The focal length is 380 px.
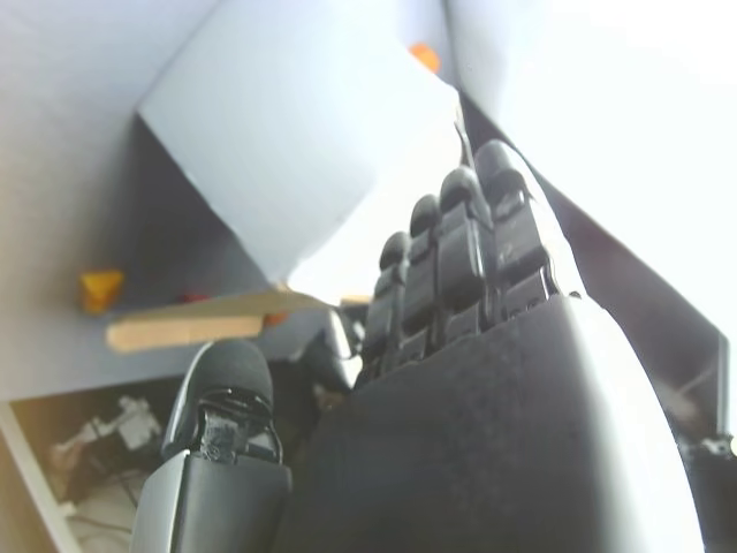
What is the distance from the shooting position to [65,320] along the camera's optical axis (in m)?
0.359

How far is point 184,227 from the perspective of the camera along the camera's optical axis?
37.0 centimetres

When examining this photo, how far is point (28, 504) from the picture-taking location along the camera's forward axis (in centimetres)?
51.9

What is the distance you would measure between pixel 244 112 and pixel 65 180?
0.145m

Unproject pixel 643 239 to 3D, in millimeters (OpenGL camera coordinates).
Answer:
(316, 70, -479)

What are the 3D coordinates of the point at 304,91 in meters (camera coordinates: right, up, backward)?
(-0.051, 0.115, -0.216)

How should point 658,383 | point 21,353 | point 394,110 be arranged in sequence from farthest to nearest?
point 658,383 > point 21,353 > point 394,110

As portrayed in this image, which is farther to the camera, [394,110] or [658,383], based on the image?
[658,383]

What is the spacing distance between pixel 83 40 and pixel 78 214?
133mm

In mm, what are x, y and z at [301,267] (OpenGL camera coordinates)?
(-52, 15, -213)

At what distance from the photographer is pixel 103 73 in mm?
223

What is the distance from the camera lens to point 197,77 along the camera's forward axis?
238 mm

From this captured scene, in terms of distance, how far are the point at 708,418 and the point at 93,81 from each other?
2.146 feet

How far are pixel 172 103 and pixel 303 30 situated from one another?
0.098 metres

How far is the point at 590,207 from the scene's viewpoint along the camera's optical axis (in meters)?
0.507

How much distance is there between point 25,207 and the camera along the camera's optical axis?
0.253m

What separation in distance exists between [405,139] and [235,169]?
10.5cm

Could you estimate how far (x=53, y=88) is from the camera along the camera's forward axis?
0.212 meters

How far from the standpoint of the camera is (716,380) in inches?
17.52

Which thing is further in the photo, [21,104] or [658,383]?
[658,383]

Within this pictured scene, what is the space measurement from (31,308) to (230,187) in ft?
0.815

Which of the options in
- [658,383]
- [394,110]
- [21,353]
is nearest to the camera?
[394,110]
